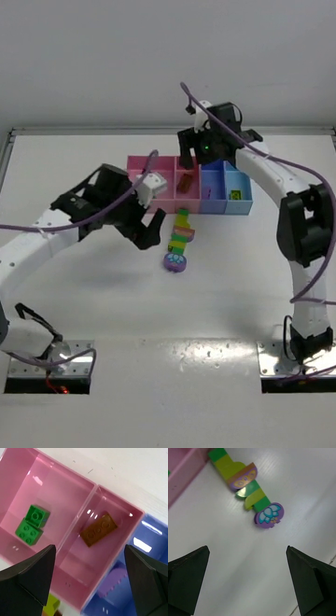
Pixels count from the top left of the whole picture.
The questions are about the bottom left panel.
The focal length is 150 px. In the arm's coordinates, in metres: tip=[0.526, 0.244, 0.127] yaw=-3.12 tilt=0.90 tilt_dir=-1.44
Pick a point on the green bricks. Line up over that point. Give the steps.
Green bricks: pixel (31, 526)
Where the gripper would land: (100, 540)
Gap right in the picture ≈ -0.124 m
Gap up in the picture ≈ 0.027 m
Picture right, in the arm's axes = (cos(yaw), sin(yaw)) = (cos(-3.12), sin(-3.12)) = (-1.000, -0.022)
Picture up, in the arm's axes = (-sin(yaw), cos(yaw)) = (0.022, -1.000)
Move = gap right * picture right + gap up * picture up = -0.124 * (-1.000, -0.022) + 0.027 * (0.022, -1.000) = (0.125, -0.024) m
Goal = tip + move = (0.526, 0.244) + (0.125, -0.024) = (0.651, 0.220) m
Length of the move = sqrt(0.125^2 + (-0.024)^2) = 0.127 m
Lined up before moving (within 0.02 m)? 0.127 >= 0.02, so no
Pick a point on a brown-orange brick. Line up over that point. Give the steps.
Brown-orange brick: pixel (99, 529)
Where the gripper would land: (100, 540)
Gap right in the picture ≈ -0.001 m
Gap up in the picture ≈ 0.019 m
Picture right, in the arm's axes = (cos(yaw), sin(yaw)) = (cos(-3.12), sin(-3.12)) = (-1.000, -0.022)
Picture up, in the arm's axes = (-sin(yaw), cos(yaw)) = (0.022, -1.000)
Move = gap right * picture right + gap up * picture up = -0.001 * (-1.000, -0.022) + 0.019 * (0.022, -1.000) = (0.001, -0.019) m
Goal = tip + move = (0.526, 0.244) + (0.001, -0.019) = (0.527, 0.225) m
Length of the move = sqrt(0.001^2 + (-0.019)^2) = 0.019 m
Lined up before moving (within 0.02 m)? 0.019 < 0.02, so yes
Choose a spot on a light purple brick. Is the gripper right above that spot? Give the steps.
Light purple brick: pixel (110, 582)
Where the gripper would land: (100, 540)
Gap right in the picture ≈ 0.018 m
Gap up in the picture ≈ -0.065 m
Picture right, in the arm's axes = (cos(yaw), sin(yaw)) = (cos(-3.12), sin(-3.12)) = (-1.000, -0.022)
Picture up, in the arm's axes = (-sin(yaw), cos(yaw)) = (0.022, -1.000)
Move = gap right * picture right + gap up * picture up = 0.018 * (-1.000, -0.022) + (-0.065) * (0.022, -1.000) = (-0.019, 0.065) m
Goal = tip + move = (0.526, 0.244) + (-0.019, 0.065) = (0.507, 0.309) m
Length of the move = sqrt((-0.019)^2 + 0.065^2) = 0.068 m
Lined up (within 0.02 m)? 0.068 >= 0.02, so no
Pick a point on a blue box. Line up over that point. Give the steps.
Blue box: pixel (166, 543)
Where the gripper would land: (100, 540)
Gap right in the picture ≈ 0.113 m
Gap up in the picture ≈ -0.005 m
Picture right, in the arm's axes = (cos(yaw), sin(yaw)) = (cos(-3.12), sin(-3.12)) = (-1.000, -0.022)
Picture up, in the arm's axes = (-sin(yaw), cos(yaw)) = (0.022, -1.000)
Move = gap right * picture right + gap up * picture up = 0.113 * (-1.000, -0.022) + (-0.005) * (0.022, -1.000) = (-0.113, 0.003) m
Goal = tip + move = (0.526, 0.244) + (-0.113, 0.003) = (0.413, 0.247) m
Length of the move = sqrt((-0.113)^2 + 0.003^2) = 0.113 m
Lined up before moving (within 0.02 m)? 0.113 >= 0.02, so no
